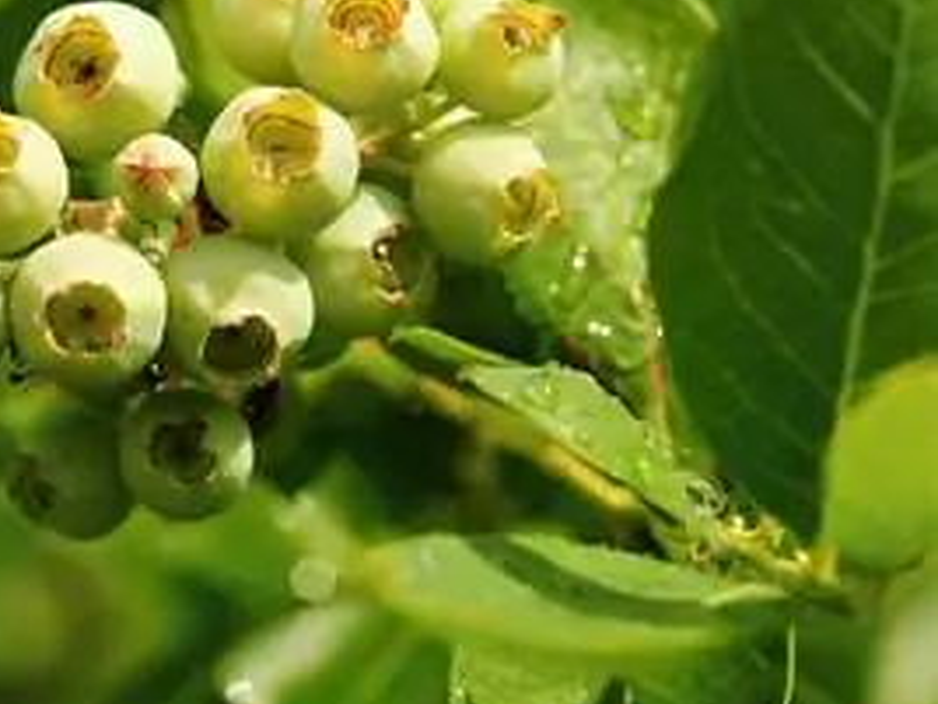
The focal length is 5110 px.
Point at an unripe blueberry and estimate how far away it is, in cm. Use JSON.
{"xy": [99, 78], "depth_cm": 33.5}
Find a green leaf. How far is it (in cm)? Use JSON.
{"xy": [596, 113], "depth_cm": 36.0}
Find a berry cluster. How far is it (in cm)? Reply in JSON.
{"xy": [222, 215], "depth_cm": 33.6}
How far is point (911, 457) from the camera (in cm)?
30.7
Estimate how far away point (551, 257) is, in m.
0.353
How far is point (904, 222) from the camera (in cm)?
31.3
